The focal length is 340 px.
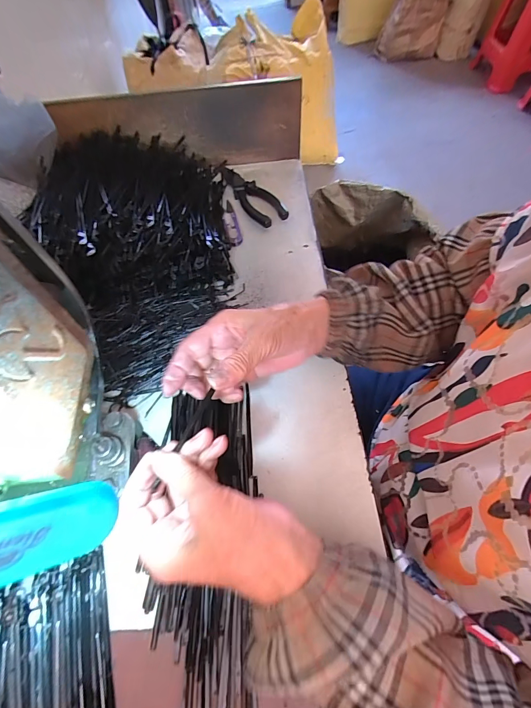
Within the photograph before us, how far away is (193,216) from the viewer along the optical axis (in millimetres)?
456

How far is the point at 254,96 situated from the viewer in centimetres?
51.1

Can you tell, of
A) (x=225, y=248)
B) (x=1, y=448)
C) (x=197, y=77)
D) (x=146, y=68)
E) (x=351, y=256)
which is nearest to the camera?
(x=1, y=448)

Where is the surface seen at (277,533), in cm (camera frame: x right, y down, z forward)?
(0.7, 10.9, 20.7)

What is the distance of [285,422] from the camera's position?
34.8 cm

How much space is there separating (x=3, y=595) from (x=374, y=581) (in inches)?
11.02

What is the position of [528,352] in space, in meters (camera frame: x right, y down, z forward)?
(0.169, -0.001, 0.219)

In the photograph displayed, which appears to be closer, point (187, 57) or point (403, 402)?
point (403, 402)

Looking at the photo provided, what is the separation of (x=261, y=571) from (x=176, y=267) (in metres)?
0.34

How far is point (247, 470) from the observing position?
323 mm

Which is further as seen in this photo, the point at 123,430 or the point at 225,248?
the point at 225,248

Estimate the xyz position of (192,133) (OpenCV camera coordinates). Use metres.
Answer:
(-0.116, -0.353, 0.544)

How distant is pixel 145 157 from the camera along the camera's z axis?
1.722 ft

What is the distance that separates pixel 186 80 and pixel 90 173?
122.0 cm

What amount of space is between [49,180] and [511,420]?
0.62 m

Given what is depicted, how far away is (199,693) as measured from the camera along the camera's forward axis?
0.24 m

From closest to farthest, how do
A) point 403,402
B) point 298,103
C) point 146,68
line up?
point 403,402 → point 298,103 → point 146,68

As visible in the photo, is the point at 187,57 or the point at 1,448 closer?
the point at 1,448

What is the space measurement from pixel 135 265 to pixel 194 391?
0.689ft

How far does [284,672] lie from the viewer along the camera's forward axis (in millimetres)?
174

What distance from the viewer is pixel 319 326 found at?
1.027 ft

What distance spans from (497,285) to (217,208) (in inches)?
15.86

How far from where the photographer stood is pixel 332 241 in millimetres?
924
